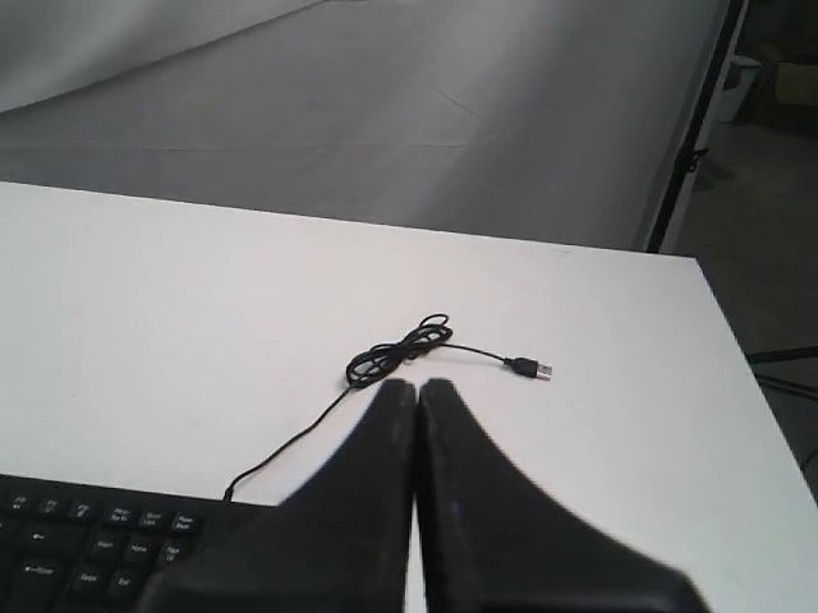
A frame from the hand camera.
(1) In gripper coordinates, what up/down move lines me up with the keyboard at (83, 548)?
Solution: Move 8 inches down.
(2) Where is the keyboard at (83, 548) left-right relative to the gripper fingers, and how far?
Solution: Should be 7 inches left.
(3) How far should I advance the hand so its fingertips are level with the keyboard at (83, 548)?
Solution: It's 7 inches.
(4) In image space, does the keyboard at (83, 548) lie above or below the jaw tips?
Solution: In the picture, the keyboard at (83, 548) is below the jaw tips.
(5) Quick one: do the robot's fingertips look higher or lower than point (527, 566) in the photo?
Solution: In the photo, the robot's fingertips appear higher than point (527, 566).
